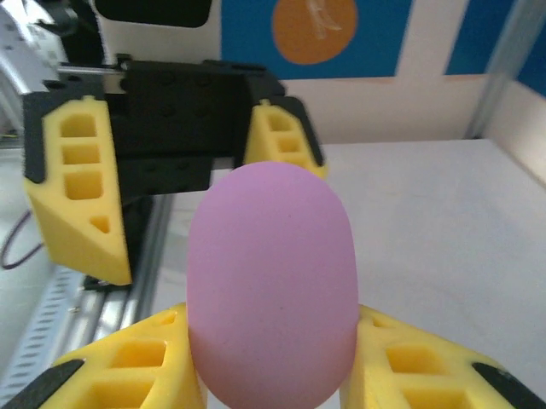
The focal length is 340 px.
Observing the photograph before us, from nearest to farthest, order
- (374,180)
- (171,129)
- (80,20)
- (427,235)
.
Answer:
1. (171,129)
2. (80,20)
3. (427,235)
4. (374,180)

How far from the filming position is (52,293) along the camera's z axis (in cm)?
45.7

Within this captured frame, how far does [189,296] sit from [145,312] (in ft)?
1.343

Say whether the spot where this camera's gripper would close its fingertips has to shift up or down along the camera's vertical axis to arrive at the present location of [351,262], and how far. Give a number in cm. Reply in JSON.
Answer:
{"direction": "up", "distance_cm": 2.0}

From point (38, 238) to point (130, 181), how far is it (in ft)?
1.598

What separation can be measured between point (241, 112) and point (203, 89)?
0.020 m

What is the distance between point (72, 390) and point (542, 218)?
2.370 ft

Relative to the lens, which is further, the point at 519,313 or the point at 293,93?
the point at 293,93

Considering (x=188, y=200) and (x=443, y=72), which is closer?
(x=188, y=200)

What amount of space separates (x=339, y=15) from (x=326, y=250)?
677 mm

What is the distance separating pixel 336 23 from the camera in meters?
0.641

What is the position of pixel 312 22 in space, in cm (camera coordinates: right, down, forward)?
(8.1, -34.6, 63.6)

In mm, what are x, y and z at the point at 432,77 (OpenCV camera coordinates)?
(356, -278, 730)

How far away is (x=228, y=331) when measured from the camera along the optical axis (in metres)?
0.072

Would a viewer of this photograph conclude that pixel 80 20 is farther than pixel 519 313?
No

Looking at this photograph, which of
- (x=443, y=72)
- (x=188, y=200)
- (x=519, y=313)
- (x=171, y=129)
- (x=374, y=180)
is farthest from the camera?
(x=443, y=72)

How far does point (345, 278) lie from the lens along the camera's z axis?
0.077 meters

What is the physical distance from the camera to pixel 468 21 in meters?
0.661

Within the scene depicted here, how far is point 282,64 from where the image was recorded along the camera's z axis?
0.683m

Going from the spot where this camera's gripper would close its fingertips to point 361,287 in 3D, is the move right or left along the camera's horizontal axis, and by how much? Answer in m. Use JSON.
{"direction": "right", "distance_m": 0.125}

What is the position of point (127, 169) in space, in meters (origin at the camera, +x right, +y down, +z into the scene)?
(-0.069, -0.016, 0.160)

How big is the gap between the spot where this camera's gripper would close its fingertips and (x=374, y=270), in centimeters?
42.7

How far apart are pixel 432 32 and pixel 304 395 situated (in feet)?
2.554

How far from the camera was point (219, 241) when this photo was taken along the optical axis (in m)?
0.075

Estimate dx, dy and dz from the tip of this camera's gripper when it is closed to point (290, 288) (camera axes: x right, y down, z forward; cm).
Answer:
(0.3, -1.5, -2.0)

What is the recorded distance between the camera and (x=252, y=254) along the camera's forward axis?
0.074 metres

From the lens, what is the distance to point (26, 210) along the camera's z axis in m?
0.575
